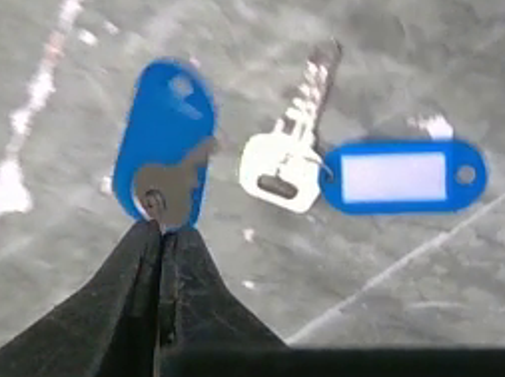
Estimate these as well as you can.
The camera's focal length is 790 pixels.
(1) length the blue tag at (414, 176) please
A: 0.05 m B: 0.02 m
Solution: A: 0.05 m
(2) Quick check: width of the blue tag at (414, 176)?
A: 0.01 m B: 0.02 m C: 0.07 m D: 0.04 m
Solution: B: 0.02 m
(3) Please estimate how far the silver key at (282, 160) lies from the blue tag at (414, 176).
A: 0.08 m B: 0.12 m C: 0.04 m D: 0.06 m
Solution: C: 0.04 m
